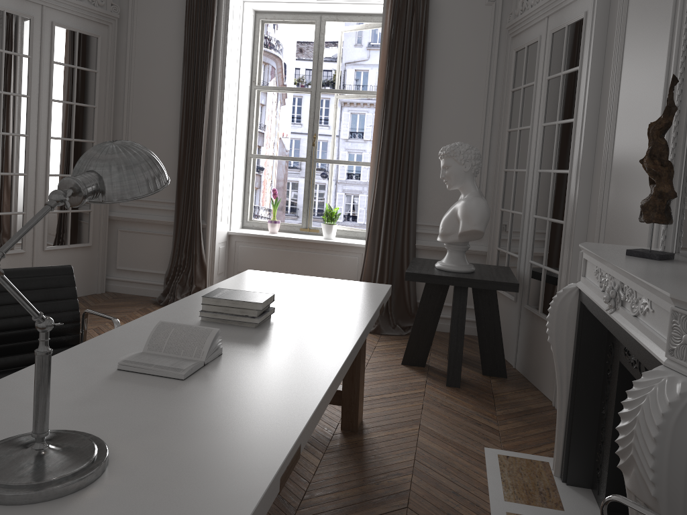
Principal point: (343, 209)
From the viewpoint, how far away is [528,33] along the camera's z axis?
15.4ft

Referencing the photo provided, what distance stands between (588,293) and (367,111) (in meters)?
6.77

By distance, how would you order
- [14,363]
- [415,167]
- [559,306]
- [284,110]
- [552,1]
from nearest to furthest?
[14,363], [559,306], [552,1], [415,167], [284,110]

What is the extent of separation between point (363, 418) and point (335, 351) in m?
1.41

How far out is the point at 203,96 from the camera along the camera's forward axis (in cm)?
567

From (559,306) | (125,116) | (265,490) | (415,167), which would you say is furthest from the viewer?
(125,116)

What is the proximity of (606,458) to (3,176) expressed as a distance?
189 inches

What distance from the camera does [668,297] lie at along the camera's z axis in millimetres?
1629

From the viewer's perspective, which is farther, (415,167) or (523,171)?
(415,167)

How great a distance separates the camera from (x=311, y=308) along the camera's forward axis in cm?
281

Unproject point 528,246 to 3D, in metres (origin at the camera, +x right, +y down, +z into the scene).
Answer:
(1.38, 0.28, 4.42)

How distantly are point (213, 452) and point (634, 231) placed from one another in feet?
8.65

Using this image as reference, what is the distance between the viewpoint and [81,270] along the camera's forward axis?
5.72 meters

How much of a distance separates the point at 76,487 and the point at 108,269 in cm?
525

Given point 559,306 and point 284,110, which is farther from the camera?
point 284,110

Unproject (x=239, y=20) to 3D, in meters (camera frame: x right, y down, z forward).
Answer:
(-1.04, -1.90, 5.95)

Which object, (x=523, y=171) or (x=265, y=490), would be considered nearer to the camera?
(x=265, y=490)

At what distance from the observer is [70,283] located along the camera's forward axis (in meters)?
2.50

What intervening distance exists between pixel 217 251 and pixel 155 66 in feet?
6.31

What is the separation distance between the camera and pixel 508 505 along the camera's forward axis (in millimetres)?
2593

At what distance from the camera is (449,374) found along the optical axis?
4024 mm

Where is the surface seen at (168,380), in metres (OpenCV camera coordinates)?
(-0.52, 0.51, 1.77)

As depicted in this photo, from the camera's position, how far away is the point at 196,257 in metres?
5.70
